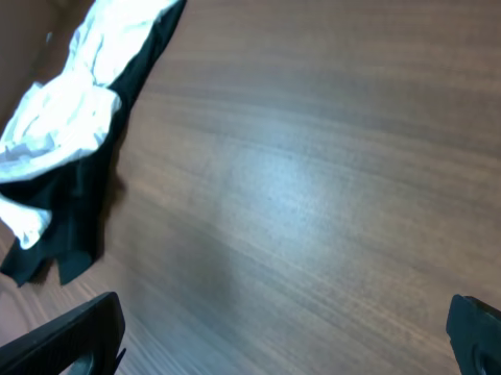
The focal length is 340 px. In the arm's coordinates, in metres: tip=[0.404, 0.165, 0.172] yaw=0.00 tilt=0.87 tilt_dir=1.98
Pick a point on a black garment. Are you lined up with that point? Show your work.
Black garment: at (65, 192)
Where the gripper would land if lowered vertically: (399, 310)
Gap right in the picture: about -0.394 m
Gap up in the picture: about 0.139 m
Picture right, in the arm's axes = (cos(yaw), sin(yaw)) = (cos(0.00), sin(0.00)) = (1.000, 0.000)
Picture up, in the arm's axes = (-sin(yaw), cos(yaw)) = (0.000, 1.000)
Move = gap right * picture right + gap up * picture up = -0.394 * (1.000, 0.000) + 0.139 * (0.000, 1.000) = (-0.394, 0.139) m
Target = tip + move = (0.404, 0.165) + (-0.394, 0.139) = (0.010, 0.304) m
Length of the move = sqrt((-0.394)^2 + 0.139^2) = 0.418 m
Lined up (within 0.02 m)? 0.418 >= 0.02, so no
